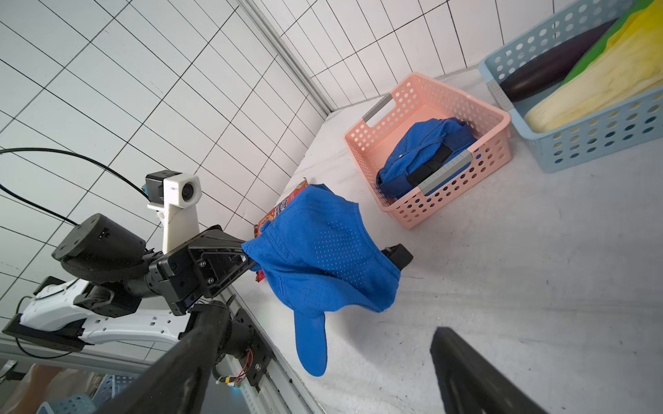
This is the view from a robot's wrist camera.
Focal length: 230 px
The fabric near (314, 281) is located 108 mm from the end effector's fingertips.
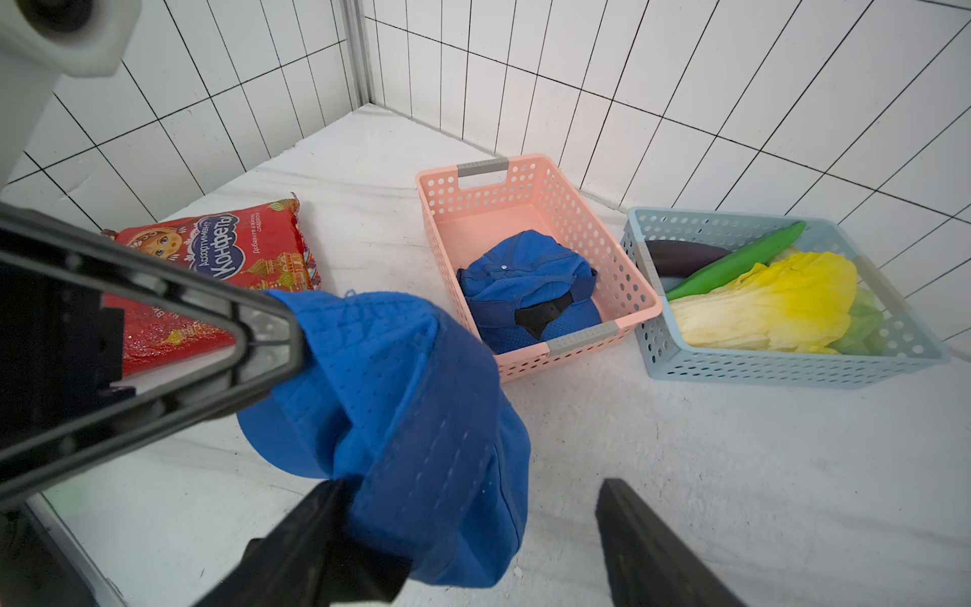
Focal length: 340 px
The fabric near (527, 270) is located 349 mm from the end effector's fingertips.
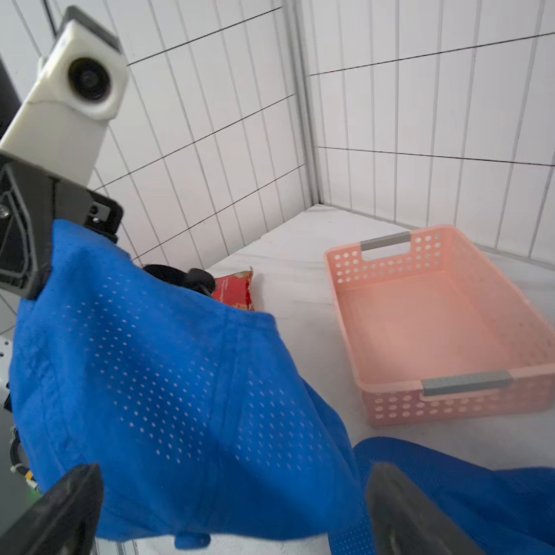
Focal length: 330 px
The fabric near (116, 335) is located 73 mm from the end effector's fingertips.
